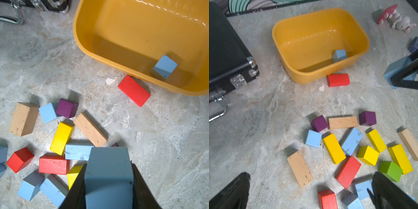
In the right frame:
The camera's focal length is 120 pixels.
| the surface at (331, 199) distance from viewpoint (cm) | 24 |
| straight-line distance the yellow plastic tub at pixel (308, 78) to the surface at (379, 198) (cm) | 25 |
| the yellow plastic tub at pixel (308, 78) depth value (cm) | 29 |
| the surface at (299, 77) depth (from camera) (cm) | 29 |
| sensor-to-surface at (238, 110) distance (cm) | 29 |
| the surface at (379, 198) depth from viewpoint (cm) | 9 |
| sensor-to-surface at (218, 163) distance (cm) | 25 |
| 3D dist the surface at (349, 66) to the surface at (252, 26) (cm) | 32 |
